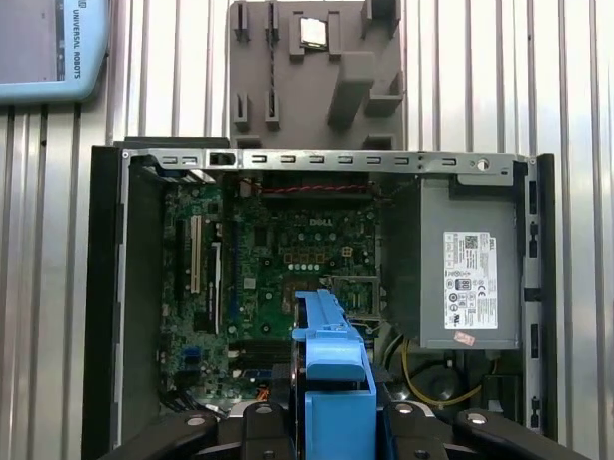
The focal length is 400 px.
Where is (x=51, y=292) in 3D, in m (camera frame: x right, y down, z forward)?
(-0.304, 0.074, 0.465)

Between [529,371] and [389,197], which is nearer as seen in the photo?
[529,371]

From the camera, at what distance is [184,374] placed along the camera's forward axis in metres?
0.436

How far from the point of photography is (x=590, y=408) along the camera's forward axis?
0.478 m

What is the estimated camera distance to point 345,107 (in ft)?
1.382

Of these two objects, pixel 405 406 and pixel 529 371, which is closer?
pixel 405 406

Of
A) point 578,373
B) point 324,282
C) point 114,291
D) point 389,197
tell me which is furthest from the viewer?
point 578,373

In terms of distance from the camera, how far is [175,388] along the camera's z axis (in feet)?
1.403

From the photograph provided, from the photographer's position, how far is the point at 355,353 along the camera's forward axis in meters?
0.126

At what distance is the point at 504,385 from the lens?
32.0 centimetres

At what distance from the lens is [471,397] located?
0.425 metres

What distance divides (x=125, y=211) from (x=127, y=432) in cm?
17.6

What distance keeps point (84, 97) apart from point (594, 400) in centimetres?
70.0

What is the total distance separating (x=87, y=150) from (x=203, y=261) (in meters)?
0.200

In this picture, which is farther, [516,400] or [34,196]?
[34,196]

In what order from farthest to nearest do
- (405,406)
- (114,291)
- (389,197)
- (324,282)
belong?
1. (324,282)
2. (389,197)
3. (114,291)
4. (405,406)

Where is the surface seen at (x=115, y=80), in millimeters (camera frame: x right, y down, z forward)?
(-235, -183, 481)

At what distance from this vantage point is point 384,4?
18.07 inches

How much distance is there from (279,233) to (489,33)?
36.4 cm

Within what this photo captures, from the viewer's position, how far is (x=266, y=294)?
45.3 cm

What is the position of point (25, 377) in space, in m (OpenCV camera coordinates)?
(-0.332, 0.174, 0.459)

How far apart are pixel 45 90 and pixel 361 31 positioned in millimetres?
374

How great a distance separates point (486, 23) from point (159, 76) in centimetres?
41.4
